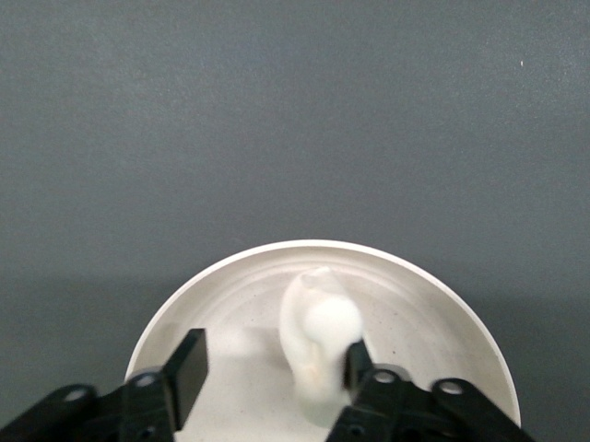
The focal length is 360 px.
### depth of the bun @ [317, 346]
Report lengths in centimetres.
14.7 cm or so.

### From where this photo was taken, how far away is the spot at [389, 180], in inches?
That's 7.4 in.

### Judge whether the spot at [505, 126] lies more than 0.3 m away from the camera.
No.

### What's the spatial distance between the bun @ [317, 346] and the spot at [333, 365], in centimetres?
Estimated: 1.0 cm.

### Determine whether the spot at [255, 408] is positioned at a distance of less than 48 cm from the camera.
Yes.

